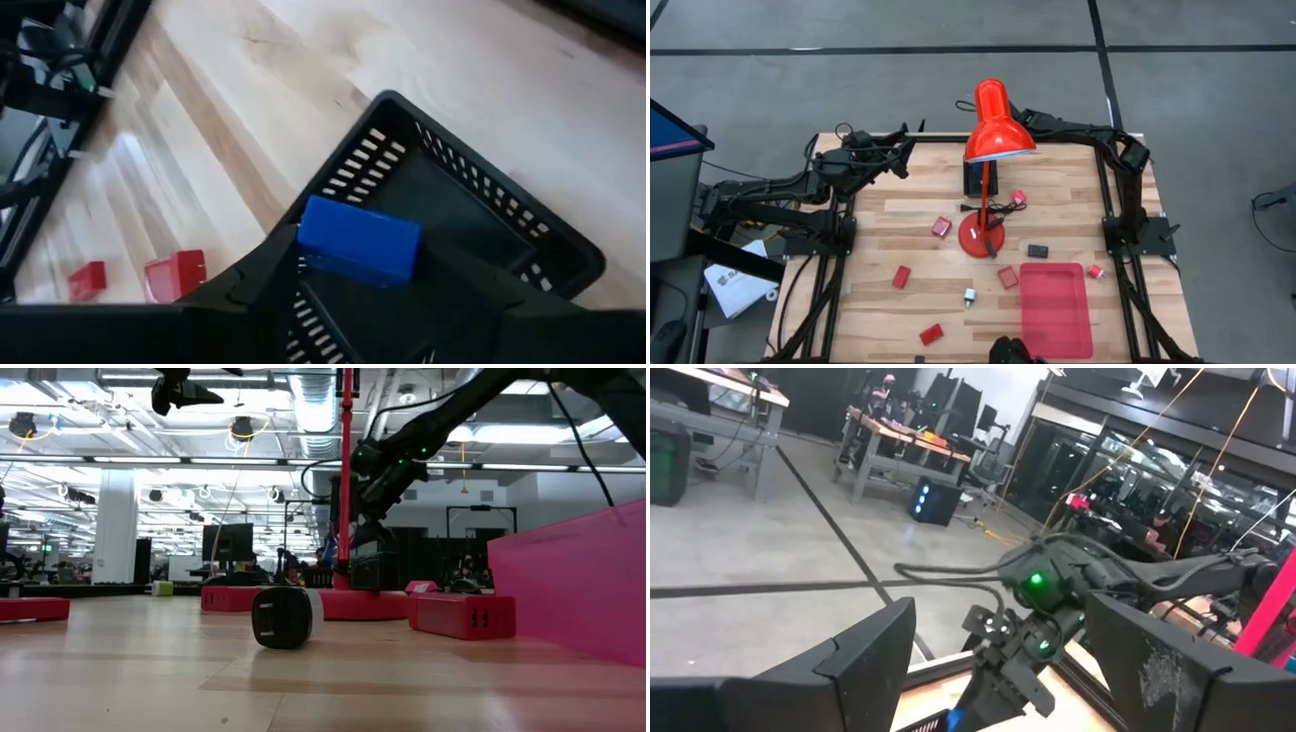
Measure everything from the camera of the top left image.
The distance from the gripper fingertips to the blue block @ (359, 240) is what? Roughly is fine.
19 mm.
